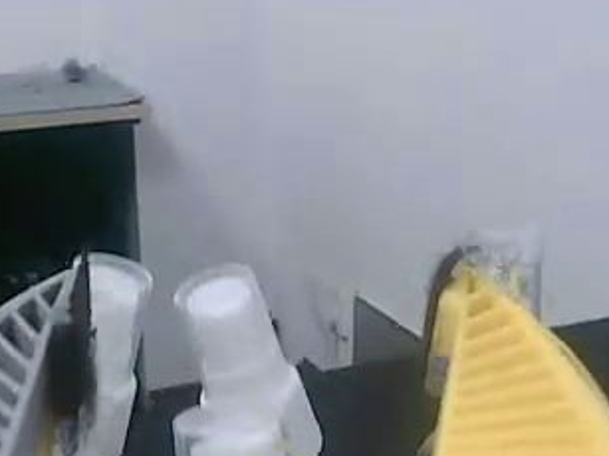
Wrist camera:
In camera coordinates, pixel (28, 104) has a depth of 5 feet.
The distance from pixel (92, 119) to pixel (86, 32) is 1 foot.
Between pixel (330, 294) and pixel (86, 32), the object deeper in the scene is pixel (86, 32).
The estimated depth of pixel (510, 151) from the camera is 4 feet.
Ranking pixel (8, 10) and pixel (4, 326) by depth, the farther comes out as pixel (8, 10).
